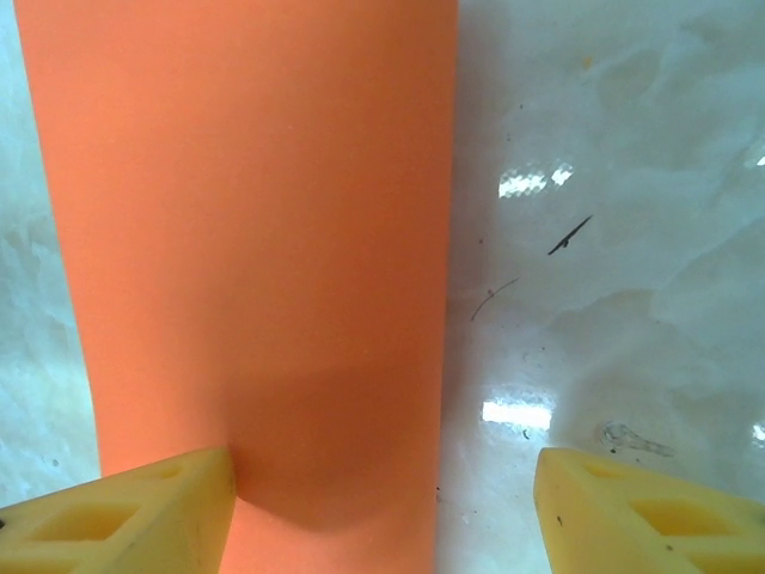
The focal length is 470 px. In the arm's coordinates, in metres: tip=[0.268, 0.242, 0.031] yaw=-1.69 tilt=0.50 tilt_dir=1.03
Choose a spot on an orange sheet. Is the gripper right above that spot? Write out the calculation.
Orange sheet: pixel (248, 154)
Spot straight below the gripper: (391, 463)
Gap right in the image ~ -0.021 m
Gap up in the image ~ 0.061 m
Image right, in the arm's axes = (cos(yaw), sin(yaw)) = (cos(-1.69), sin(-1.69)) = (-0.119, -0.993)
Image up, in the arm's axes = (-sin(yaw), cos(yaw)) = (0.993, -0.119)
Move = gap right * image right + gap up * image up = -0.021 * (-0.119, -0.993) + 0.061 * (0.993, -0.119) = (0.063, 0.014) m
Goal = tip + move = (0.268, 0.242) + (0.063, 0.014) = (0.331, 0.256) m
Distance to move = sqrt(0.063**2 + 0.014**2) = 0.065 m
Lined up (within 0.02 m)? 0.065 >= 0.02, so no
